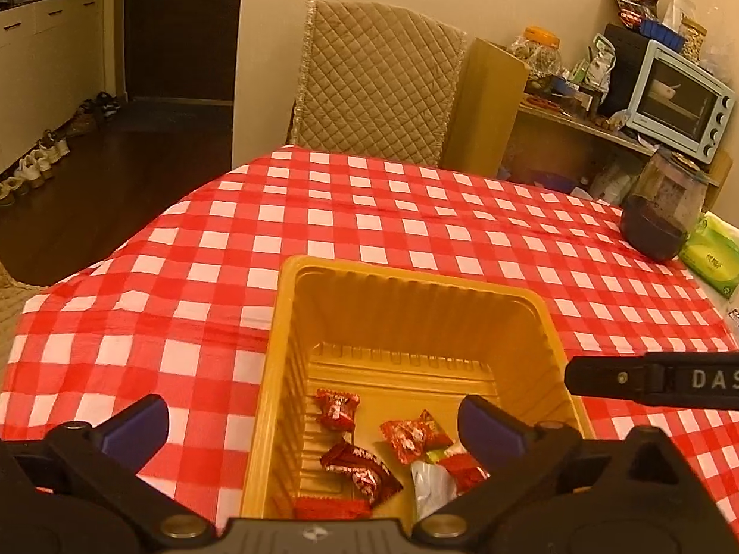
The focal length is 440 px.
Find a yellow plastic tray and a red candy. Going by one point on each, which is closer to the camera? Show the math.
Yellow plastic tray: at (413, 342), depth ≈ 35.6 cm
Red candy: at (337, 407), depth ≈ 29.6 cm
Comparison: 29.6 < 35.6
Closer to the camera: red candy
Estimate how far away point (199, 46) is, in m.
2.622
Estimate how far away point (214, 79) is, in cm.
276.6
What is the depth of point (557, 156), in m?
1.355
